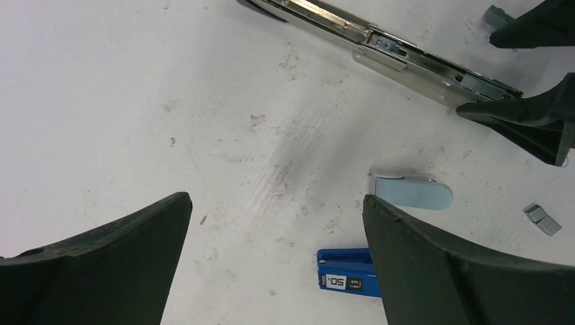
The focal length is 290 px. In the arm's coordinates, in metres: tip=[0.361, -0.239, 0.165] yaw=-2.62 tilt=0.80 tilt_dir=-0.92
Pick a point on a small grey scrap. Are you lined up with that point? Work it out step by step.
Small grey scrap: at (540, 218)
Where the gripper would land, going straight down: (302, 169)
Gap right in the image ≈ 0.223 m
Gap up in the image ≈ -0.040 m
Image right, in the arm's axes = (cos(yaw), sin(yaw)) = (cos(-2.62), sin(-2.62)) = (-0.867, -0.498)
Image up, in the arm's axes = (-sin(yaw), cos(yaw)) = (0.498, -0.867)
Move = gap right × image right + gap up × image up = 0.223 × (-0.867, -0.498) + (-0.040) × (0.498, -0.867) = (-0.213, -0.076) m
New position = tip + move = (0.361, -0.239) + (-0.213, -0.076) = (0.148, -0.315) m
Distance to move = √((-0.213)² + (-0.076)²) = 0.226 m
Lined up (within 0.02 m)? 0.226 ≥ 0.02, so no
